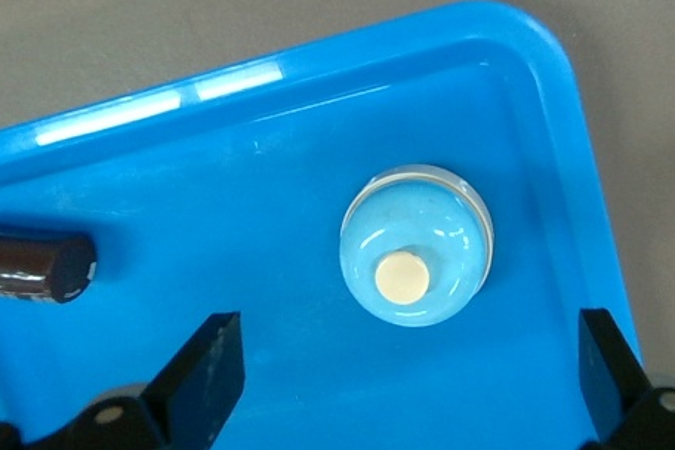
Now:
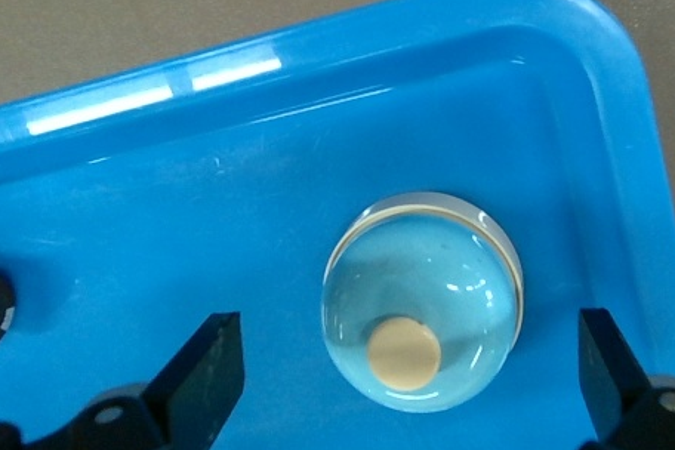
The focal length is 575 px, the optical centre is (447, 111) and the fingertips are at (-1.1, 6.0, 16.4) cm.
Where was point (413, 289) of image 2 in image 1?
[408, 232]
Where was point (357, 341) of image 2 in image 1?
[367, 272]
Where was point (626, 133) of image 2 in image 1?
[561, 118]
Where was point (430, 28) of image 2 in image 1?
[416, 42]
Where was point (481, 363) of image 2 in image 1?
[460, 288]
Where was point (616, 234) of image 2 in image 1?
[557, 192]
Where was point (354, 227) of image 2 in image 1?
[363, 191]
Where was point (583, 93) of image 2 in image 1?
[531, 88]
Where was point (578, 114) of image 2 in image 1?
[529, 103]
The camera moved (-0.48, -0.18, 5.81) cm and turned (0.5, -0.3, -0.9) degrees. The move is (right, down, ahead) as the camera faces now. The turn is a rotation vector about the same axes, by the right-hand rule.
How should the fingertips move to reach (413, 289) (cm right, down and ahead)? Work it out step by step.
In image 1: (408, 232)
Lens distortion: small
Without the rotation = (408, 232) rotated by (-0.5, 0.3, 0.9) degrees = (409, 237)
Disparity in y = 237 - 289 = -52 px
Pixels from centre = 237 - 111 = 126 px
Depth = (focal length * move down - pixels from centre * move ahead) / disparity = (575 * (-0.18) - 126 * 5.81) / (-52) = (-103.5 - 732.06) / (-52) = -835.56 / (-52) = 16.1 cm
Right of the camera = (x - centre x) * depth / focal length = (413 - 447) * 16.1 / 575 = -1.0 cm
Down from the camera = (y - centre y) * depth / focal length = (289 - 111) * 16.1 / 575 = 5.0 cm
From the fingertips = (right, down, depth) - fingertips = (-1.0, 5.0, 16.1) - (-1.1, 6.0, 16.4) = (0.1, -1.0, -0.3) cm
Between the fingers? maybe
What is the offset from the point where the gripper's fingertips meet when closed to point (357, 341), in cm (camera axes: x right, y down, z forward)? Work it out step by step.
In image 1: (367, 272)
Lens distortion: small
Without the rotation = (367, 272) rotated by (-0.5, 0.3, 0.9) degrees = (367, 276)
Disparity in y = 276 - 341 = -65 px
Pixels from centre = 276 - 111 = 165 px
Depth = (focal length * move down - pixels from centre * move ahead) / disparity = (575 * (-0.18) - 165 * 5.81) / (-65) = (-103.5 - 958.65) / (-65) = -1062.15 / (-65) = 16.3 cm
Right of the camera = (x - centre x) * depth / focal length = (357 - 447) * 16.3 / 575 = -2.6 cm
Down from the camera = (y - centre y) * depth / focal length = (341 - 111) * 16.3 / 575 = 6.5 cm
From the fingertips = (right, down, depth) - fingertips = (-2.6, 6.5, 16.3) - (-1.1, 6.0, 16.4) = (-1.5, 0.5, -0.1) cm
Between the fingers? yes
